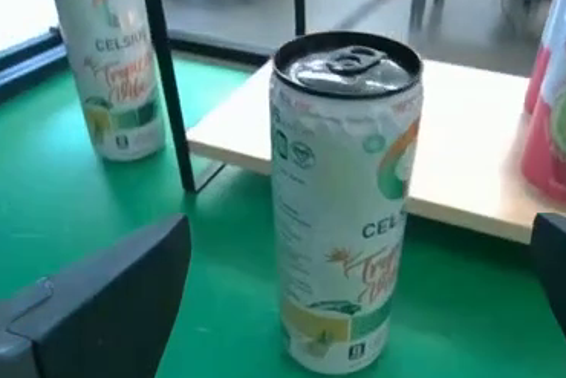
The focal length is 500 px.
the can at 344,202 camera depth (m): 0.180
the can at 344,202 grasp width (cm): 5.1
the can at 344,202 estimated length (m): 0.161
